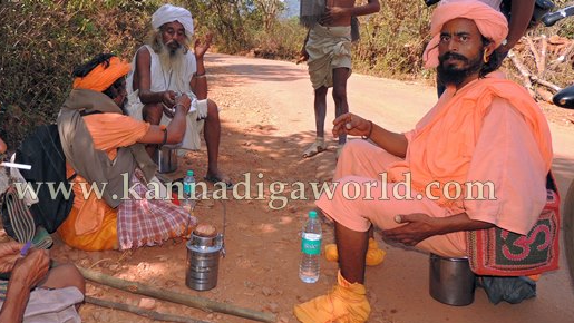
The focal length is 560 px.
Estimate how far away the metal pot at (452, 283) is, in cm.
330.5
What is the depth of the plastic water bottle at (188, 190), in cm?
483.2
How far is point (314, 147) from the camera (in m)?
6.477
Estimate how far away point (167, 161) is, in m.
5.691
